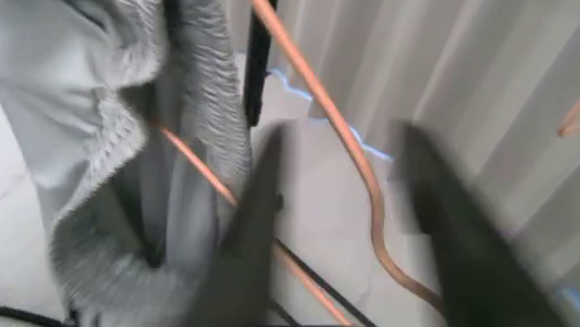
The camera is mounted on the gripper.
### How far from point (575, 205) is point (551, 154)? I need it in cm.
15 cm

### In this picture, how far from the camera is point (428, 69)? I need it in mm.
1243 mm

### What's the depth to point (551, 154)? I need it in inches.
42 in

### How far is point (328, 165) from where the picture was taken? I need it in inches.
59 in

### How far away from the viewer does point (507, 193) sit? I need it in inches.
49 in

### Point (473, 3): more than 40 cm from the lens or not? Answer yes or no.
Yes

